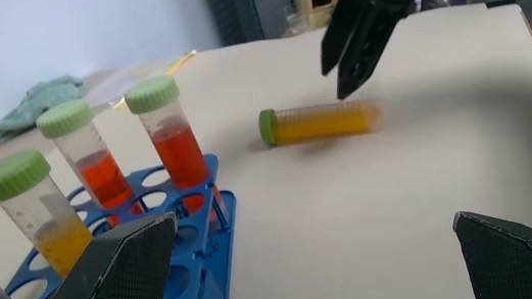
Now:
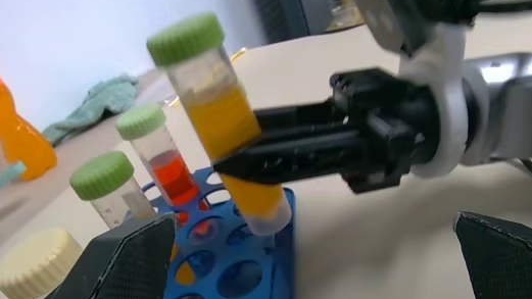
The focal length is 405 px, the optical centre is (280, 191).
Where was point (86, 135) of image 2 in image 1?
[22, 138]
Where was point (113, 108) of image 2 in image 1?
hidden
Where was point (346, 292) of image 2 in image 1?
[282, 296]
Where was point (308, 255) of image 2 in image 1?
[245, 259]
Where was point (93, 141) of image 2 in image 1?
[30, 144]
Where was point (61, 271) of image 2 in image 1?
out of view
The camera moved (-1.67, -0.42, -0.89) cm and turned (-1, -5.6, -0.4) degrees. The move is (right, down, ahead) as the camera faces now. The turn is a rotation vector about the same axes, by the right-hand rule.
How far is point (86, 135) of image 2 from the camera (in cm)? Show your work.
Match in image 1: (22, 138)
Lens distortion: small
Corrected for the turn = (22, 138) rotated by (1, 5.6, 0.4) degrees = (74, 132)
Disparity in x = 74 - 86 = -12 px
Pixels from centre = 74 - 280 = -206 px
Depth = (focal length * move right - pixels from centre * move ahead) / disparity = (405 * (-1.67) - (-206) * (-0.89)) / (-12) = (-676.35 - 183.34) / (-12) = -859.69 / (-12) = 71.6 cm
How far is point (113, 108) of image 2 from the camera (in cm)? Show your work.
Match in image 1: hidden, so can't triangulate
Depth ~ 74.1 cm
